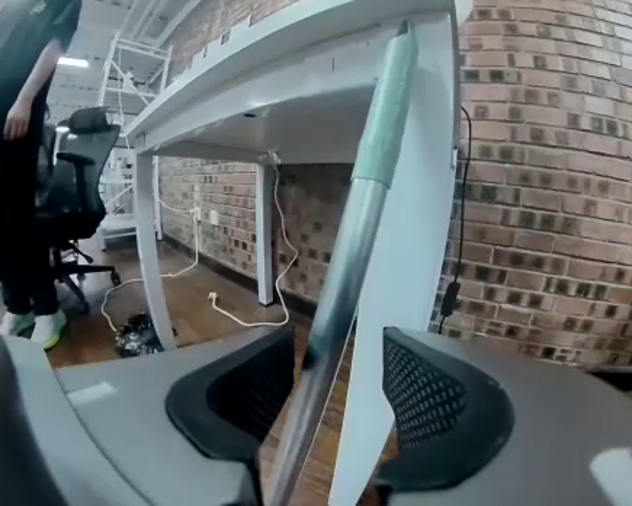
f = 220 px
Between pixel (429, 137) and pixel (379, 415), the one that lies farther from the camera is pixel (379, 415).
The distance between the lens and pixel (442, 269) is 64.0 centimeters.
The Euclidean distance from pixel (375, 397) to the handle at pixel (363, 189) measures 20.3 centimeters.
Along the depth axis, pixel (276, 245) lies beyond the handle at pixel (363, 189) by 94.9 centimeters.
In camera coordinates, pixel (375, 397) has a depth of 19.6 centimeters.
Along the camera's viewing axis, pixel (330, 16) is 10.1 centimeters out.
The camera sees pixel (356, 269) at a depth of 10.1 centimeters.
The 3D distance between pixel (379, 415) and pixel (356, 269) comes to 19.2 centimeters.
